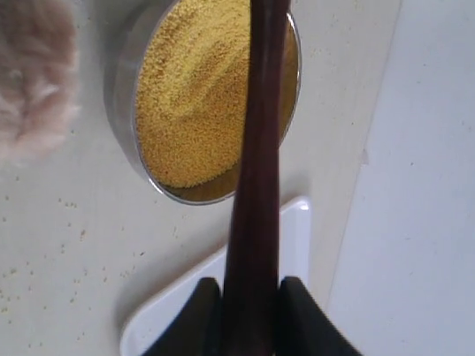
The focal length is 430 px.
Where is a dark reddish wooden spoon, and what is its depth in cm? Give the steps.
Location: (251, 265)
Endpoints: (236, 191), (278, 194)
Size in the image = sqrt((278 - 236)^2 + (194 - 191)^2) = 42 px
True size ≈ 1.1 cm
Depth = focal length * true size / size in the image = 430 * 1.1 / 42 = 11.3 cm
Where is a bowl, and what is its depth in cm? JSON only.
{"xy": [135, 33], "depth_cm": 21.9}
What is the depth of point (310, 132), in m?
0.468
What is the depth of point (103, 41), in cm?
26.4
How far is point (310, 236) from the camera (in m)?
0.542
